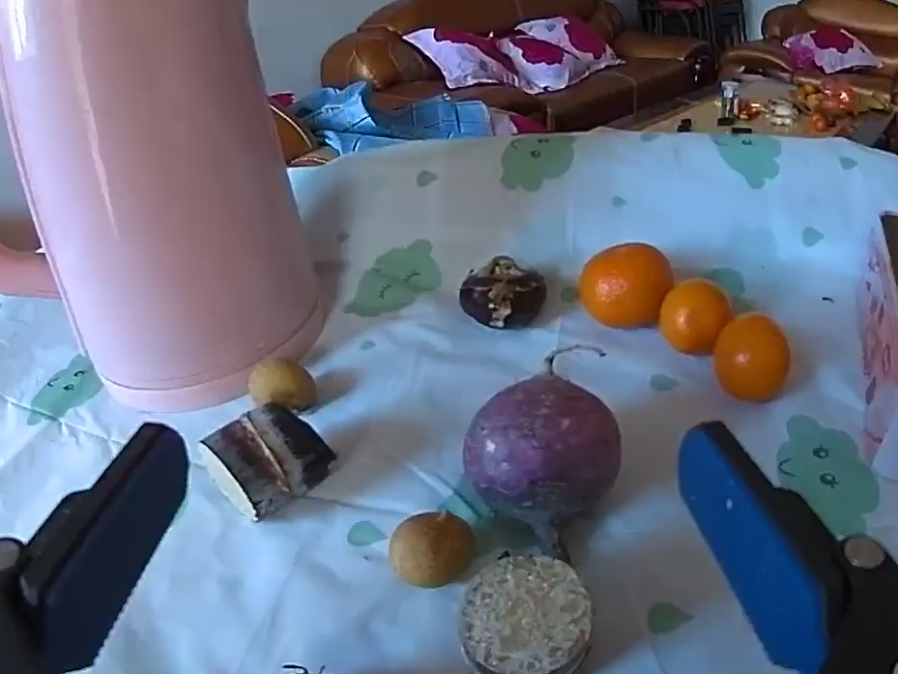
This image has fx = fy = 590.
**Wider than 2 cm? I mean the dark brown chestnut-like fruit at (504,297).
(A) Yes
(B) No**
A

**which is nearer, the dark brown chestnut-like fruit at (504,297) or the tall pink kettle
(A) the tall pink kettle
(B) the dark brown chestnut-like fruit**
A

